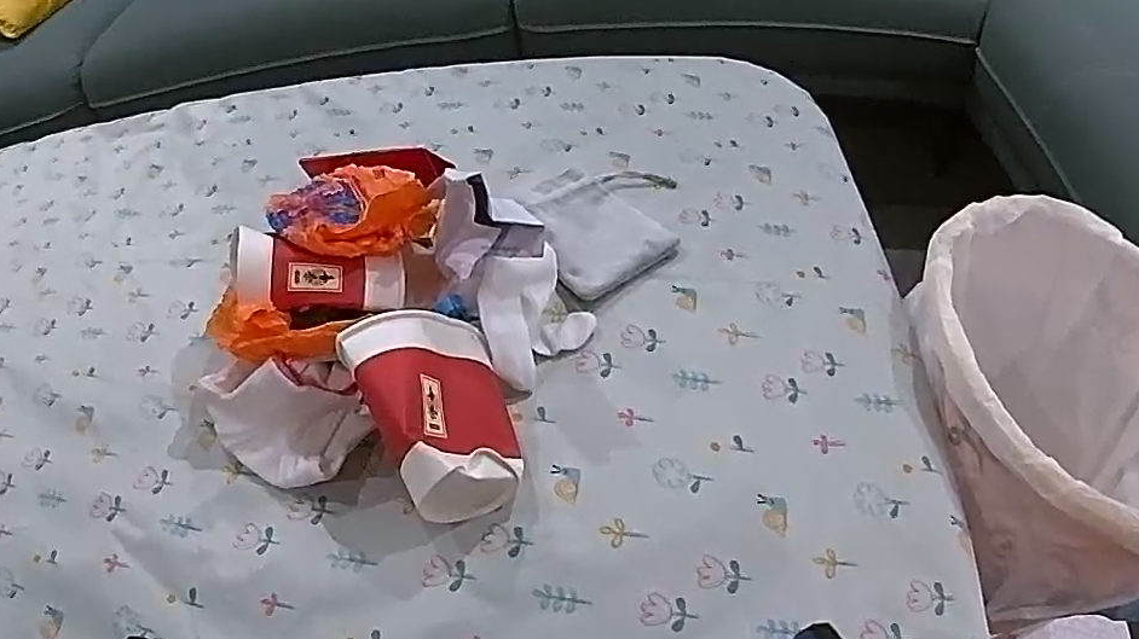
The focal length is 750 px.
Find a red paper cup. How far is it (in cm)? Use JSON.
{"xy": [426, 382], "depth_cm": 33.3}
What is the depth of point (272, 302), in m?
0.367
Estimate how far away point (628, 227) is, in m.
0.432
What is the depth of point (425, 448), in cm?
30.9
